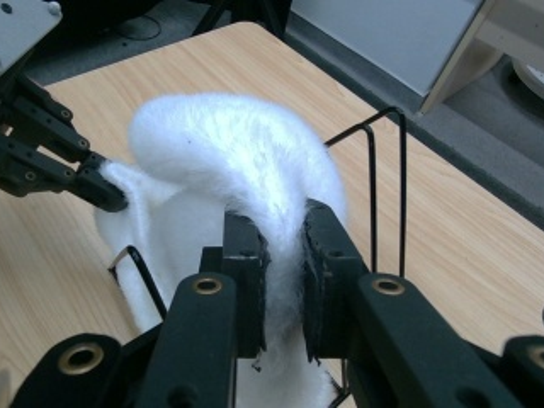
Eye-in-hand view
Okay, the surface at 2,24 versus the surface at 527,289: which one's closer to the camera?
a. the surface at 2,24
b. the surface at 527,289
a

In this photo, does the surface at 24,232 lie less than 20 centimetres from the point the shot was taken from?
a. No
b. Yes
a

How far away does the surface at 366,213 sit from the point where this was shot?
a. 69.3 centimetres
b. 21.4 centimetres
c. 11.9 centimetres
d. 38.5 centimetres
d

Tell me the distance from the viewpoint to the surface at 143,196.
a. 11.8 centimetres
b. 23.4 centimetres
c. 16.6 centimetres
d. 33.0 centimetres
b

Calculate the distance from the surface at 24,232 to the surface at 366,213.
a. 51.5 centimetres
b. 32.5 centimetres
b

